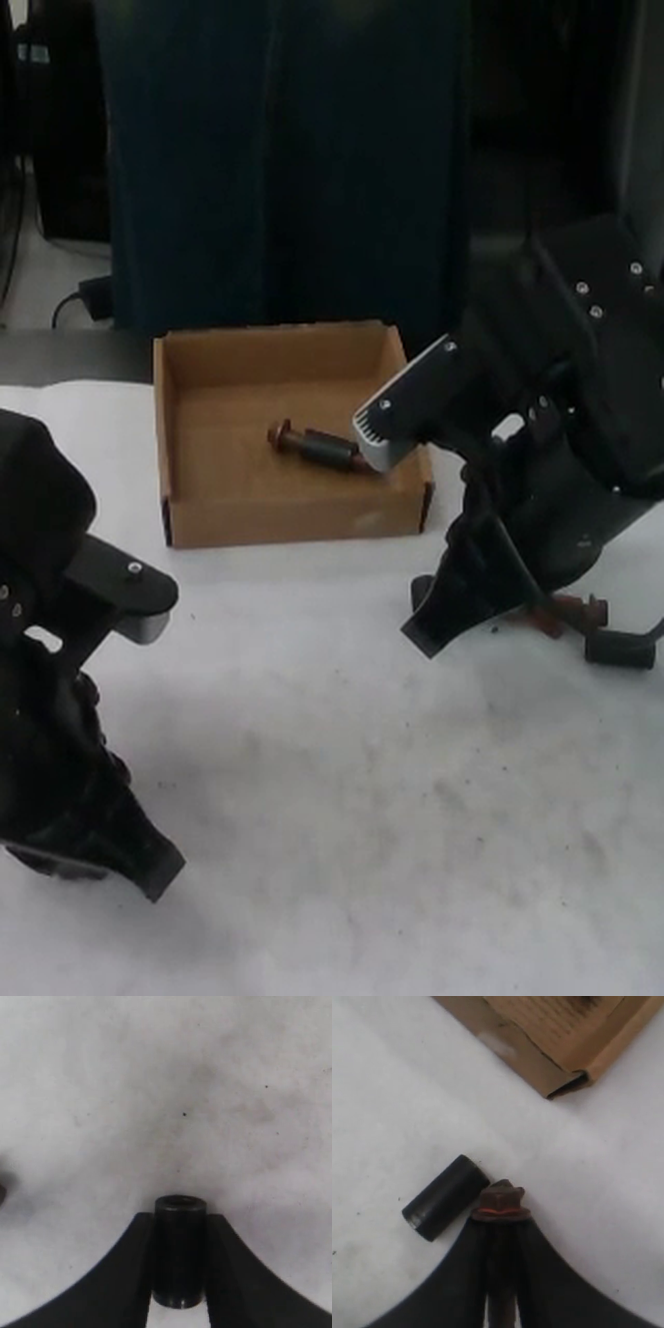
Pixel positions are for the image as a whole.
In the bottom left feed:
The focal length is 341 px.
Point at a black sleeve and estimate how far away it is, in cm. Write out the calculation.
Position in the image: (180, 1263)
Edges: (178, 1308), (181, 1195)
Apparent size = √((181 − 178)² + (1308 − 1195)²) = 113 px
Real size ≈ 3.6 cm
Depth = focal length × real size ÷ apparent size = 341 × 3.6 ÷ 113 = 10.9 cm
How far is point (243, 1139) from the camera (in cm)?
12.3
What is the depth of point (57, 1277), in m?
0.12
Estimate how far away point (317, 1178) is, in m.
0.13
